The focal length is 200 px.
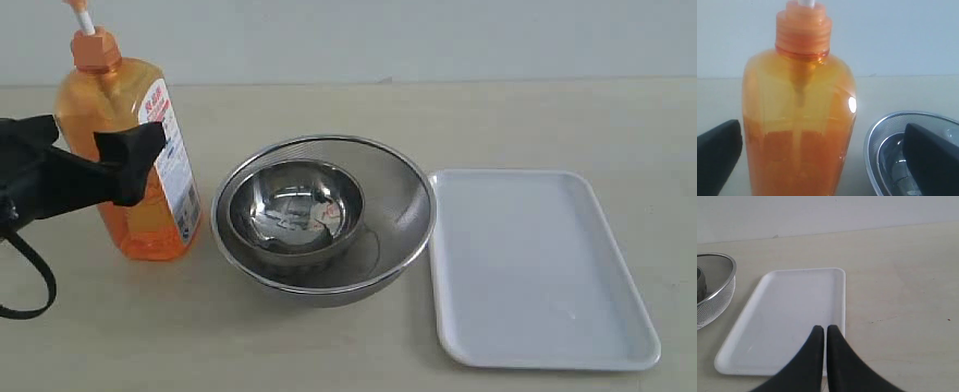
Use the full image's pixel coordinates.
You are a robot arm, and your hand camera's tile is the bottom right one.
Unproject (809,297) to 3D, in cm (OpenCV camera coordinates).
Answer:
(-3.6, 2.2, 40.1)

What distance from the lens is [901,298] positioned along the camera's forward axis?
14.64 inches

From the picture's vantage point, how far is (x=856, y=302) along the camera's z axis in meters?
0.375

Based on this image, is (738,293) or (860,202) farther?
(860,202)

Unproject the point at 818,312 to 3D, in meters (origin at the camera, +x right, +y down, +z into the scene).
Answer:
(-0.017, 0.047, 0.363)

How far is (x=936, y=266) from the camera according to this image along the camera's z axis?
434 millimetres

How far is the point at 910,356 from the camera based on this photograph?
0.275 metres

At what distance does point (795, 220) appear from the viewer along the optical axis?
23.57 inches

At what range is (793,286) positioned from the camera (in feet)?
1.423

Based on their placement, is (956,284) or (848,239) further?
(848,239)

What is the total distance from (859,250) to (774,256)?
0.230 metres

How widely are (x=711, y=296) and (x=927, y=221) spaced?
1.854 feet

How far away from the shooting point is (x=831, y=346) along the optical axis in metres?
0.092

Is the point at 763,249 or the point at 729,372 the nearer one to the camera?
the point at 729,372

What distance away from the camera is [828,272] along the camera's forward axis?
456 mm

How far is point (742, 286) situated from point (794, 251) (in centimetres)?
17.4

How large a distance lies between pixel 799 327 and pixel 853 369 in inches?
10.82

